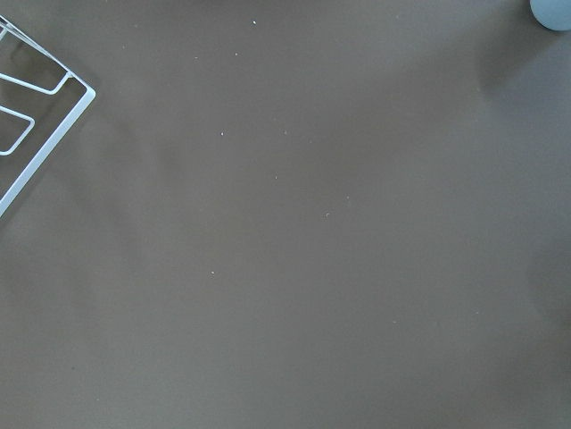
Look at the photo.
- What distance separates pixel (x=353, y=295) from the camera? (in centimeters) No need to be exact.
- Around 39 cm.
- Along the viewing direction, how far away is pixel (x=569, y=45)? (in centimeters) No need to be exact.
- 39 cm.
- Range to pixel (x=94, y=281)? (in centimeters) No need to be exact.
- It's roughly 40 cm from the lens.
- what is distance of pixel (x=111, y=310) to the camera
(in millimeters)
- The camera is 400 mm from pixel (x=111, y=310).
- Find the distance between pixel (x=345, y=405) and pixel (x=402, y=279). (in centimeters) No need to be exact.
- That's roughly 13 cm.
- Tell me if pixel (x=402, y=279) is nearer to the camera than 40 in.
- yep
